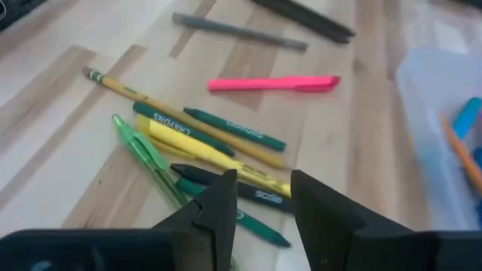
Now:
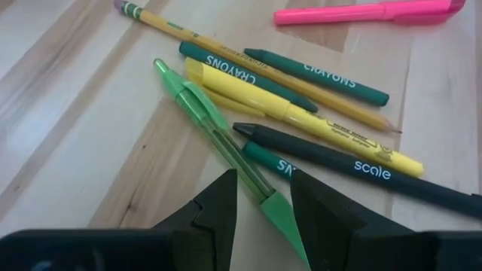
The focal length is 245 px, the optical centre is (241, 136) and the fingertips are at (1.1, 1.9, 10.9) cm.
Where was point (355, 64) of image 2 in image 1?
[265, 120]
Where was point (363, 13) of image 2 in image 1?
[273, 83]
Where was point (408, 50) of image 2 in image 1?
[304, 111]
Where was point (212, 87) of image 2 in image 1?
[156, 137]
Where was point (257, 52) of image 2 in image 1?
[193, 111]
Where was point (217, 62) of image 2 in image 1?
[161, 118]
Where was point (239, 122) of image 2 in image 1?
[175, 163]
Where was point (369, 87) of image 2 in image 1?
[272, 138]
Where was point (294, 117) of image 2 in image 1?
[216, 159]
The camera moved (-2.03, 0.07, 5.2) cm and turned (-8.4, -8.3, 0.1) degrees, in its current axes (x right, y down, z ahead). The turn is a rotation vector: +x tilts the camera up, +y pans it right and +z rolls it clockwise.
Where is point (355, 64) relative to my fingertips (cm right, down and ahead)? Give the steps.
Same point in image 1: (265, 120)
Lens distortion: small
With the camera's turn undone = (265, 120) rotated by (8.4, 8.3, -0.1) degrees = (303, 82)
Shift in x = 303 - 355 = -52 px
Pixels from centre = 303 - 241 = 62 px
Depth = (focal length * move right - pixels from centre * move ahead) / shift = (245 * (-2.03) - 62 * 5.2) / (-52) = (-497.35 - 322.4) / (-52) = -819.75 / (-52) = 15.8 cm
Right of the camera = (x - centre x) * depth / focal length = (355 - 241) * 15.8 / 245 = 7.4 cm
Down from the camera = (y - centre y) * depth / focal length = (64 - 136) * 15.8 / 245 = -4.6 cm
From the fingertips = (right, down, depth) - fingertips = (7.4, -4.6, 15.8) - (1.1, 1.9, 10.9) = (6.3, -6.5, 4.9) cm
Is that point where the fingertips would close? no
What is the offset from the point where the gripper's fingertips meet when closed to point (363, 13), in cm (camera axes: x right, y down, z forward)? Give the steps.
Same point in image 1: (273, 83)
Lens distortion: small
With the camera's turn undone = (273, 83) rotated by (8.4, 8.3, -0.1) degrees = (312, 41)
Shift in x = 312 - 363 = -51 px
Pixels from centre = 312 - 241 = 71 px
Depth = (focal length * move right - pixels from centre * move ahead) / shift = (245 * (-2.03) - 71 * 5.2) / (-51) = (-497.35 - 369.2) / (-51) = -866.55 / (-51) = 17.0 cm
Right of the camera ≈ 8.5 cm
Down from the camera ≈ -8.7 cm
From the fingertips = (right, down, depth) - fingertips = (8.5, -8.7, 17.0) - (1.1, 1.9, 10.9) = (7.4, -10.6, 6.1) cm
Is that point where the fingertips would close? no
